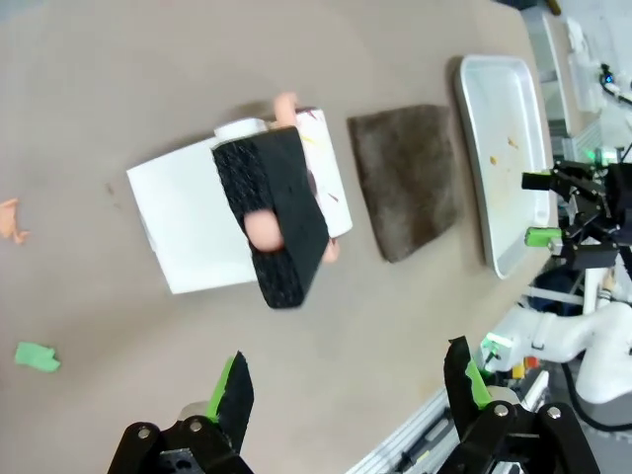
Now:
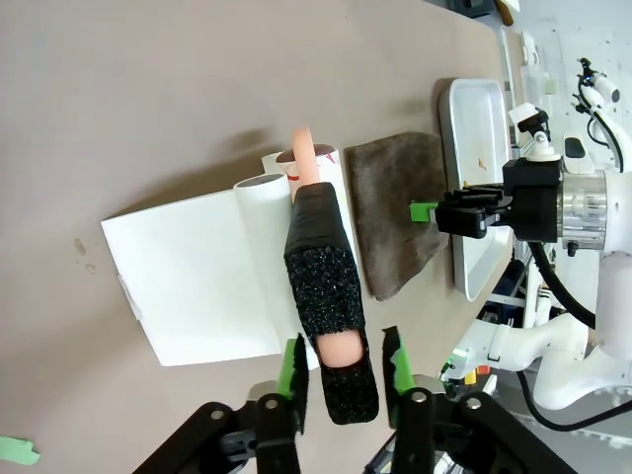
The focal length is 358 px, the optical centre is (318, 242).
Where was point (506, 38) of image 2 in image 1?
[548, 26]
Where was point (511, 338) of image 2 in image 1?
[555, 325]
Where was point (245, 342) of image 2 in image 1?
[234, 266]
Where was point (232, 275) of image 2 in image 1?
[220, 205]
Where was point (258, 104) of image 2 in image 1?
[260, 80]
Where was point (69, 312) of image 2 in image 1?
[97, 240]
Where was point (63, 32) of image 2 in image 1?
[97, 34]
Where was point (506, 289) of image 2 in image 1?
[564, 287]
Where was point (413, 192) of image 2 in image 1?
[424, 160]
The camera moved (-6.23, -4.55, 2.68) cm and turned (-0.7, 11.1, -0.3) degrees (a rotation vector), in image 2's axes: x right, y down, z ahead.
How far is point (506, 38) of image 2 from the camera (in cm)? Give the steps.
Same point in image 1: (548, 26)
Lens distortion: too large to triangulate
Depth ≈ 136.9 cm
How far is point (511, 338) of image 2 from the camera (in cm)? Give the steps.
Same point in image 1: (555, 325)
Lens distortion: too large to triangulate
Depth ≈ 78.0 cm
